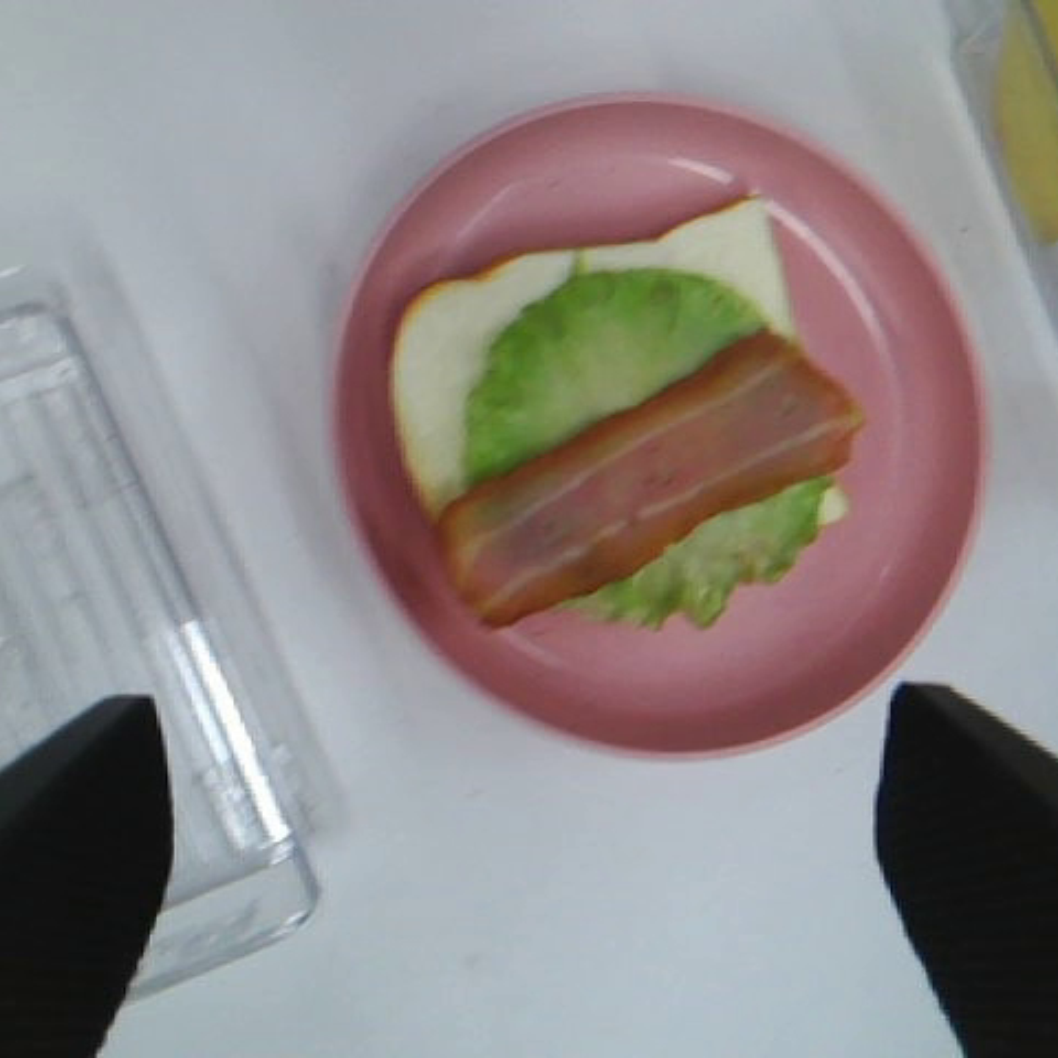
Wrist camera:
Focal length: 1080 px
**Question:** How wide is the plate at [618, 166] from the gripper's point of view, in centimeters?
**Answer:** It's about 20.3 centimeters across.

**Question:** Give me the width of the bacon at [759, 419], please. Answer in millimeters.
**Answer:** The bacon at [759, 419]: about 42 millimeters.

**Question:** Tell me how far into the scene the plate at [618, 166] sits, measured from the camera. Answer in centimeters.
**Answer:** Depth: 35.3 centimeters.

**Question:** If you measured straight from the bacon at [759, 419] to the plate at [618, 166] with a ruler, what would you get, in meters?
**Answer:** Roughly 0.095 meters.

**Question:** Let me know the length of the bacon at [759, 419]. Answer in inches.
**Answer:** Best guess, 5.2 inches.

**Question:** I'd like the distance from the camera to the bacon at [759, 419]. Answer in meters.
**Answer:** Roughly 0.334 meters.

